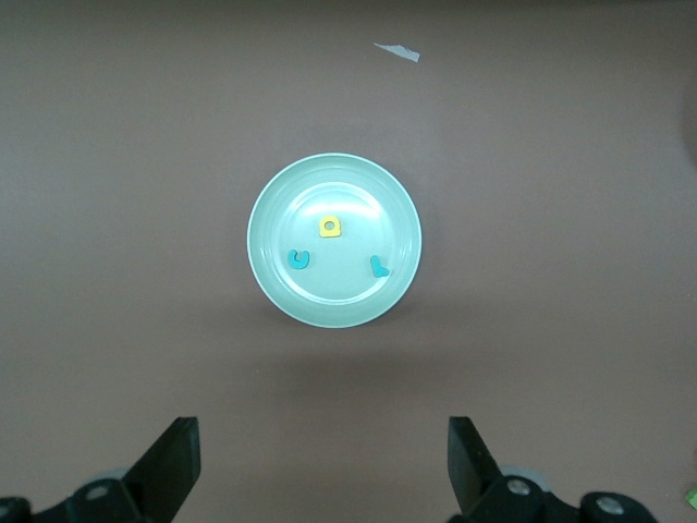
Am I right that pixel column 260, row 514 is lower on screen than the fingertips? yes
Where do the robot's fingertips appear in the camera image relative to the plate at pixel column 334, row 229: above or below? below
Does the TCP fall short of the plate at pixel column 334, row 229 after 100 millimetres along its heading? yes
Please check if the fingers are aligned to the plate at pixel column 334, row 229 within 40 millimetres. no
